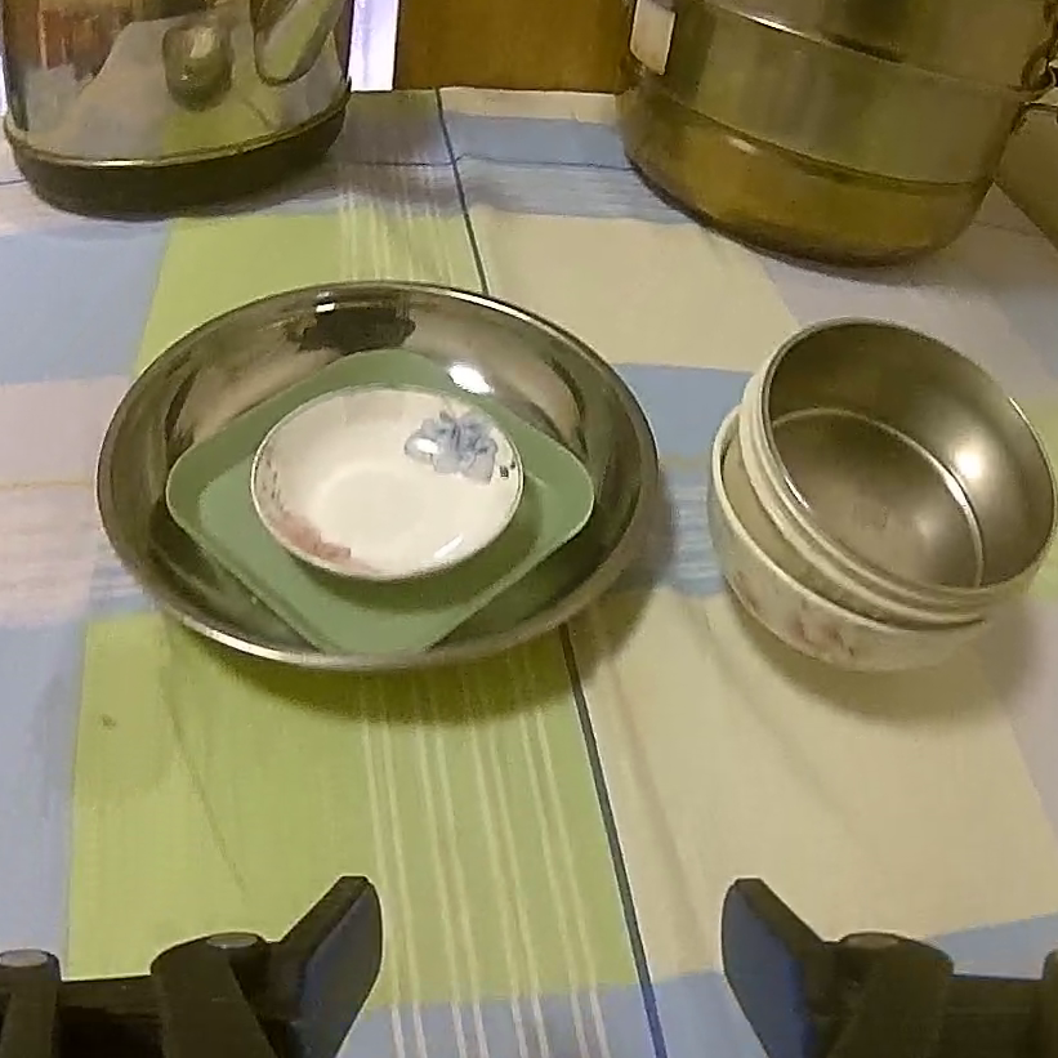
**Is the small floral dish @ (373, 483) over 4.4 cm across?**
Yep.

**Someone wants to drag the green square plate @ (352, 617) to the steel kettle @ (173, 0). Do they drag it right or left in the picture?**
Left.

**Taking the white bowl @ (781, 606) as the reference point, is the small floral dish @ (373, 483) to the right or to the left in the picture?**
Left.

